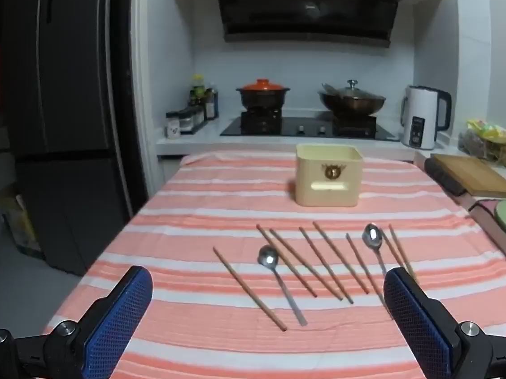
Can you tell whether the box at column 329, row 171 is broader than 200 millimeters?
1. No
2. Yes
1
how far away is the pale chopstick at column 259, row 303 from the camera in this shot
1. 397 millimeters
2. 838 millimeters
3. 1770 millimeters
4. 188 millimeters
1
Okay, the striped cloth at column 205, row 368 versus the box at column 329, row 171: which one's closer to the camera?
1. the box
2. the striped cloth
2
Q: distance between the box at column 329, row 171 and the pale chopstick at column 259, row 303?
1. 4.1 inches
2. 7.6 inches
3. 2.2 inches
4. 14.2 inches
4
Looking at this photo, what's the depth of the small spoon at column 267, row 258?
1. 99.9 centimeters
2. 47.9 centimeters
2
